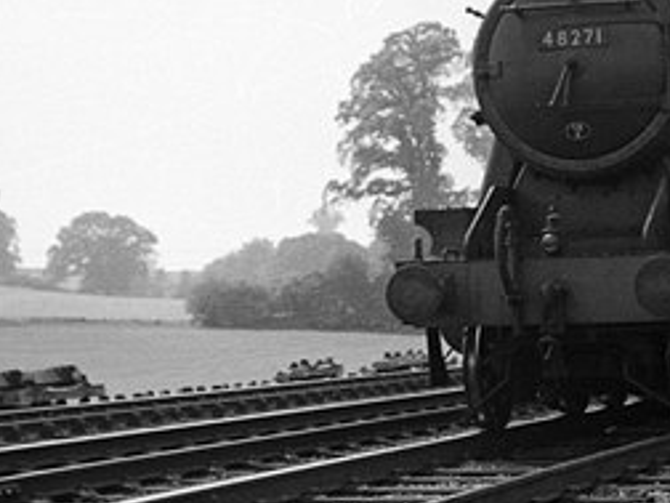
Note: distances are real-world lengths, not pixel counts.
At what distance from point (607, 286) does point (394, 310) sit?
166 cm

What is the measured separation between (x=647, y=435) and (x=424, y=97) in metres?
34.9

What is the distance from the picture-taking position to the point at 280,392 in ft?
61.0

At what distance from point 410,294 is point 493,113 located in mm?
1725

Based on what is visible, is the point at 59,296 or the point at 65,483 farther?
the point at 59,296

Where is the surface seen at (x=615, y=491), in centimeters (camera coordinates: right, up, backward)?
(170, -145, -988)

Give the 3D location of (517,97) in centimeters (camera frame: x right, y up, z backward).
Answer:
(147, 124, -1299)

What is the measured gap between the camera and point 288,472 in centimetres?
951

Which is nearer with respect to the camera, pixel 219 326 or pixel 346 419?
pixel 346 419

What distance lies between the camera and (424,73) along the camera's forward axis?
47.4 metres

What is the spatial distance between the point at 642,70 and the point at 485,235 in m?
1.83

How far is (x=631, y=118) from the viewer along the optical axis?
12.5 metres

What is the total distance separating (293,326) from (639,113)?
1380 inches

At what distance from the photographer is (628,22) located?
491 inches

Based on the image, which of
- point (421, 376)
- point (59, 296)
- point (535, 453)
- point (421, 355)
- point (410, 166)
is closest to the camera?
point (535, 453)

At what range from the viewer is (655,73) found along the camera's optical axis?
40.5ft

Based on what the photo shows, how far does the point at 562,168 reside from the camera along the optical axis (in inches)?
503

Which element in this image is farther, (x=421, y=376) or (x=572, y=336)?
(x=421, y=376)

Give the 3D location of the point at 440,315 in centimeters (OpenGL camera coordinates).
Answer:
(81, -49, -1247)

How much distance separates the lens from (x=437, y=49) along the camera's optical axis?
4772cm

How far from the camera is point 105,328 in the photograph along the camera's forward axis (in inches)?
1920

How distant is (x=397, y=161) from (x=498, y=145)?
33.5 meters

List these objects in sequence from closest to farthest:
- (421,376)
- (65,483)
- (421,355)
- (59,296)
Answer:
(65,483) → (421,376) → (421,355) → (59,296)
